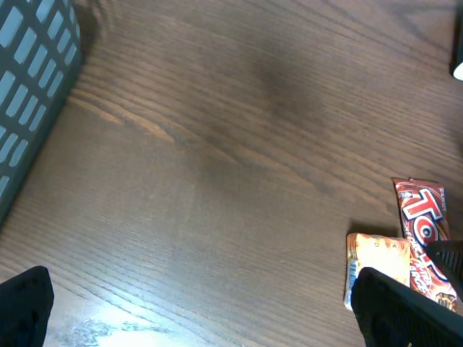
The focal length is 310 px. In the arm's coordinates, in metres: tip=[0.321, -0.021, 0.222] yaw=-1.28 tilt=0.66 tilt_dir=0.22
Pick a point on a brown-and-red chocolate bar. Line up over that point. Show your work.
Brown-and-red chocolate bar: pixel (422, 198)
Spot straight below the gripper: (186, 251)
Error right in the image ≈ 0.253 m
Error up in the image ≈ 0.059 m
Image right, in the arm's axes = (cos(yaw), sin(yaw)) = (cos(-1.28), sin(-1.28)) = (0.287, -0.958)
Image up, in the arm's axes = (-sin(yaw), cos(yaw)) = (0.958, 0.287)
Move = error right × image right + error up × image up = 0.253 × (0.287, -0.958) + 0.059 × (0.958, 0.287) = (0.129, -0.225) m
Goal = tip + move = (0.321, -0.021) + (0.129, -0.225) = (0.450, -0.246) m
Distance to move = √(0.129² + (-0.225)²) = 0.259 m
Lined up before moving (within 0.02 m)? 0.259 ≥ 0.02, so no
